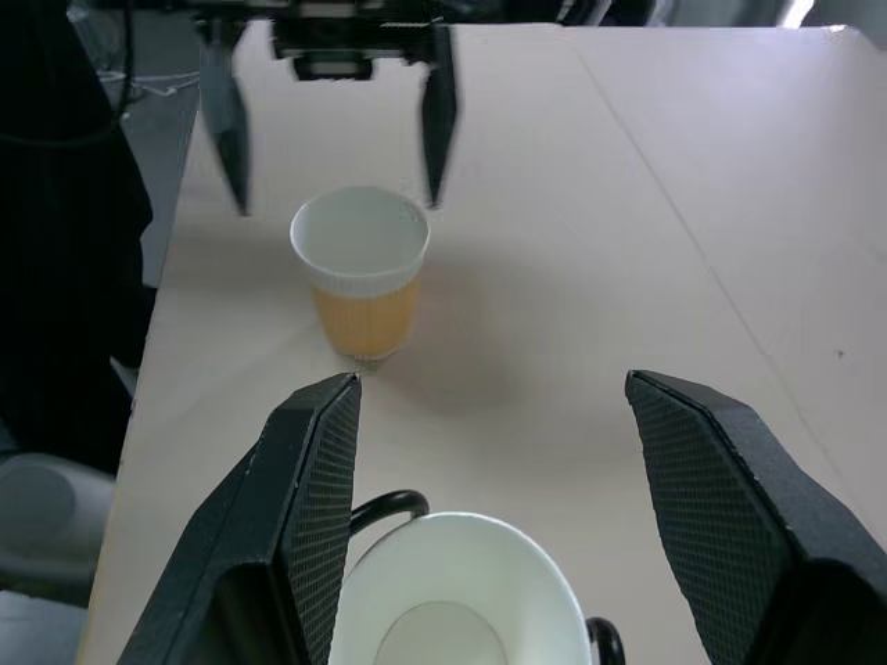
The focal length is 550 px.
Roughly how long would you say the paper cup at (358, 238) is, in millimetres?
94 mm
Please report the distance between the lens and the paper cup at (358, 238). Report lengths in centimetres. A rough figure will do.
30 cm
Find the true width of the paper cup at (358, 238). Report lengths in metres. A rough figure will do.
0.06 m
